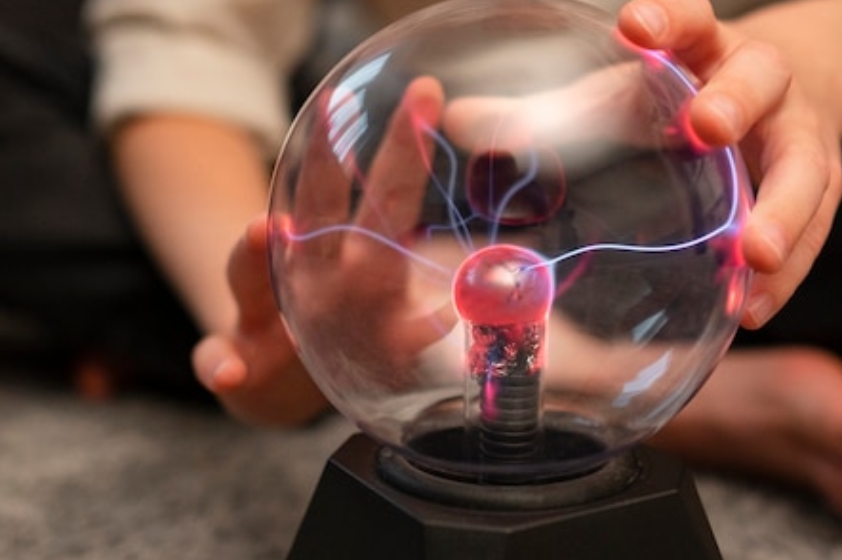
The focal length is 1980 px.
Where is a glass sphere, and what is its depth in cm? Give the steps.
Position in the image: (505, 240)
Opposite edges: (421, 12), (597, 465)
Apparent size = √((597 − 421)² + (465 − 12)²) = 486 px
True size ≈ 14.5 cm
Depth = focal length × true size / apparent size = 1980 × 14.5 / 486 = 59.1 cm
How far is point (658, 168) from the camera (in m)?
0.585
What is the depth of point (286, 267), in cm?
60.9
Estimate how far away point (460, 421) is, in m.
0.601
